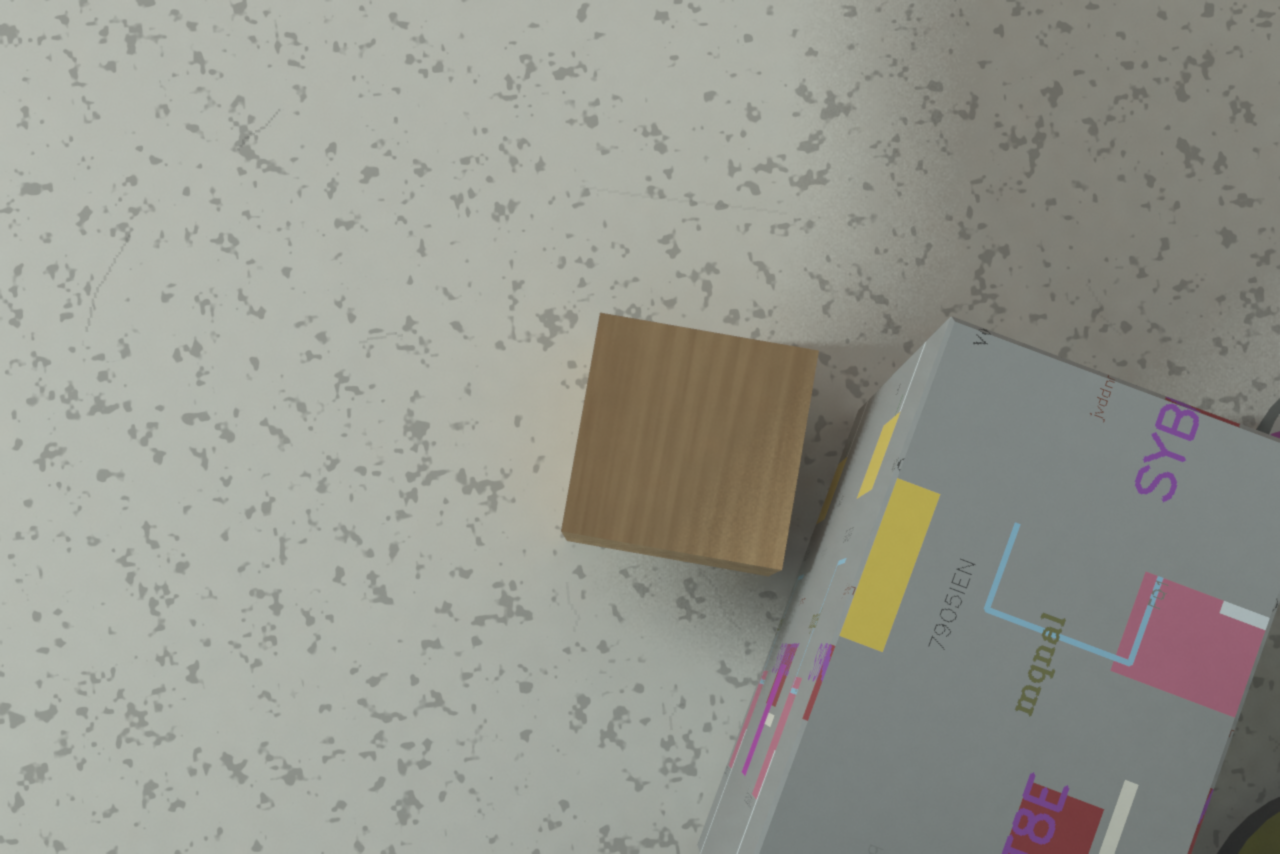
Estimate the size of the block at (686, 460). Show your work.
Real size: about 4.8 cm
Endpoints: (669, 558), (709, 331)
Size in the image = sqrt((709 - 669)^2 + (558 - 331)^2) = 230 px
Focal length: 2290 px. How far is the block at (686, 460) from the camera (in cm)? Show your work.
Distance = focal length * real size / size in the image = 2290 * 4.8 / 230 = 47.8 cm
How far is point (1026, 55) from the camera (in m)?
0.53
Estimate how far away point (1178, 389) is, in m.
0.52
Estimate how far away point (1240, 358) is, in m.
0.53
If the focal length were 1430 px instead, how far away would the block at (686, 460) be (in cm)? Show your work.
Distance = focal length * real size / size in the image = 1430 * 4.8 / 230 = 29.8 cm
